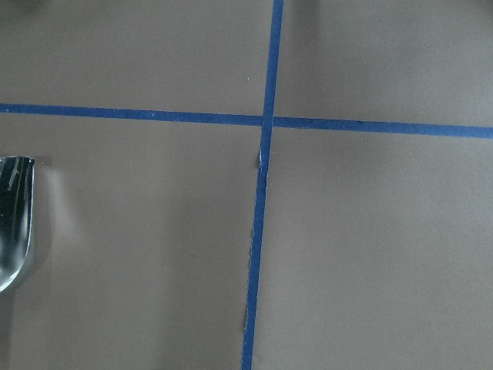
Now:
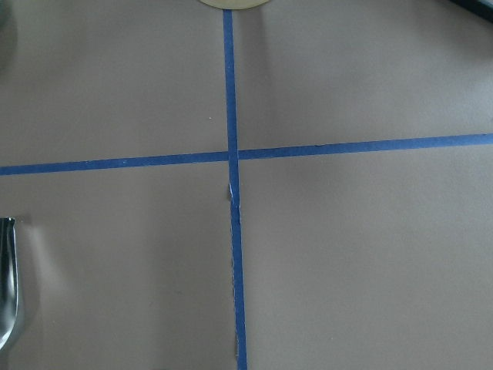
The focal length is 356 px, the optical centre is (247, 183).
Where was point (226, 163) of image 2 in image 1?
[259, 128]
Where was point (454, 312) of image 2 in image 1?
[483, 317]
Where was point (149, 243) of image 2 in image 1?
[169, 202]
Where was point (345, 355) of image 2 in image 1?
[358, 345]
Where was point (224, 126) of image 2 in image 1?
[262, 89]
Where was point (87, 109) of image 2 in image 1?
[121, 55]
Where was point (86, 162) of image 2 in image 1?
[114, 110]
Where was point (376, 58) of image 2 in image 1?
[437, 33]
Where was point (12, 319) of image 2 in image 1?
[22, 260]
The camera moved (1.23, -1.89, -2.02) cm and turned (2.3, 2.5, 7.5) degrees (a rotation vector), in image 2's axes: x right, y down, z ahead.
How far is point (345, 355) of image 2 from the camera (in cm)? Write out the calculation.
Match in image 1: (358, 345)
Lens distortion: small
Corrected for the turn = (358, 345) rotated by (-2.3, -2.5, -7.5) degrees = (364, 345)
Shift in x = 364 - 345 = 19 px
Pixels from centre = 364 - 247 = 117 px
Depth = (focal length * move right - pixels from centre * move ahead) / shift = (356 * 1.23 - 117 * (-2.02)) / 19 = (437.88 - (-236.34)) / 19 = 674.22 / 19 = 35.5 cm
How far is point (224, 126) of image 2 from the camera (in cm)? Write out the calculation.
Match in image 1: (262, 89)
Lens distortion: small
Corrected for the turn = (262, 89) rotated by (-2.3, -2.5, -7.5) degrees = (235, 104)
Shift in y = 104 - 126 = -22 px
Pixels from centre = 104 - 183 = -79 px
Depth = (focal length * move down - pixels from centre * move ahead) / shift = (356 * (-1.89) - (-79) * (-2.02)) / (-22) = (-672.84 - 159.58) / (-22) = -832.42 / (-22) = 37.8 cm
